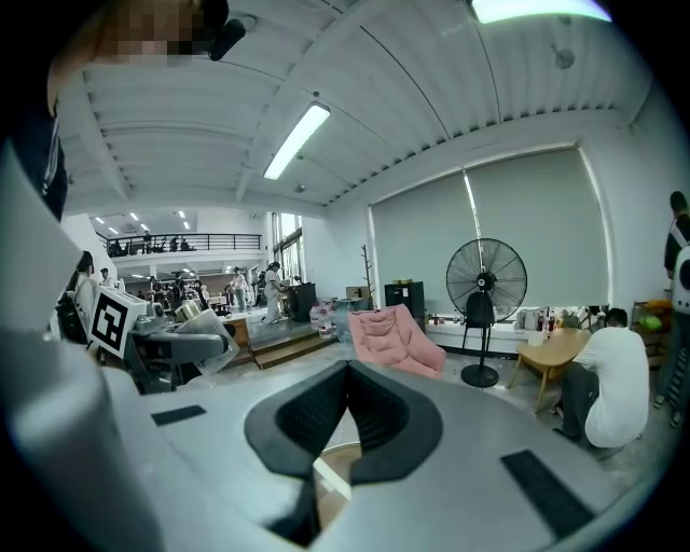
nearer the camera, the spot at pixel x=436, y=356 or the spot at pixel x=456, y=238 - The spot at pixel x=436, y=356
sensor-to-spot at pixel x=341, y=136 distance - 5 feet
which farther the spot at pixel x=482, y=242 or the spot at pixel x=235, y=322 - The spot at pixel x=235, y=322
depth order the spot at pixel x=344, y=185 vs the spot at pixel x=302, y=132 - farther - The spot at pixel x=344, y=185
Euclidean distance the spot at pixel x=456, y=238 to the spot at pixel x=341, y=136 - 7 feet
